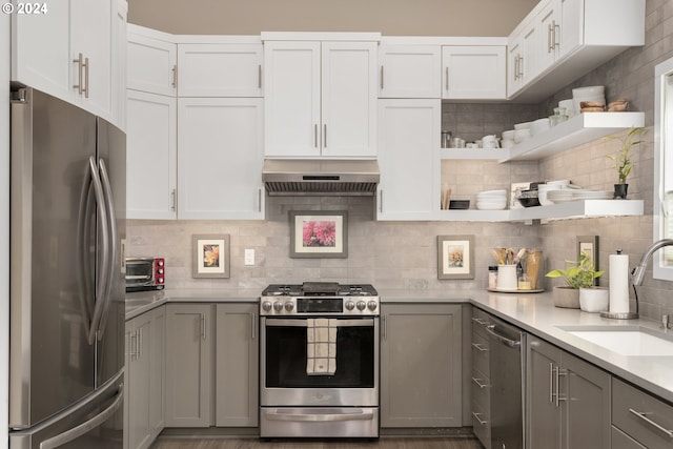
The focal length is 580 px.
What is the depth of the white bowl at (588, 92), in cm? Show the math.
Edge pixels: (572, 92), (605, 91)
Physical size ~ 18.3 cm
Size in pixels = sqrt((605 - 572)**2 + (92 - 91)**2) = 33 px
Distance = focal length * physical size / size in pixels = 580 * 18.3 / 33 = 321.6 cm
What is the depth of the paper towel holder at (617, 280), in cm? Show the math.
Edge pixels: (619, 250), (619, 319)
Physical size ~ 34.0 cm
Size in pixels = 319 - 250 = 69 px
Distance = focal length * physical size / size in pixels = 580 * 34.0 / 69 = 285.8 cm
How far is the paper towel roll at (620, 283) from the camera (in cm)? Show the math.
Edge pixels: (618, 253), (619, 314)
Physical size ~ 29.6 cm
Size in pixels = sqrt((619 - 618)**2 + (314 - 253)**2) = 61 px
Distance = focal length * physical size / size in pixels = 580 * 29.6 / 61 = 281.4 cm
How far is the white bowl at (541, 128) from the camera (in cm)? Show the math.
Edge pixels: (530, 130), (550, 121)
Physical size ~ 14.3 cm
Size in pixels = sqrt((550 - 530)**2 + (130 - 121)**2) = 22 px
Distance = focal length * physical size / size in pixels = 580 * 14.3 / 22 = 377.0 cm
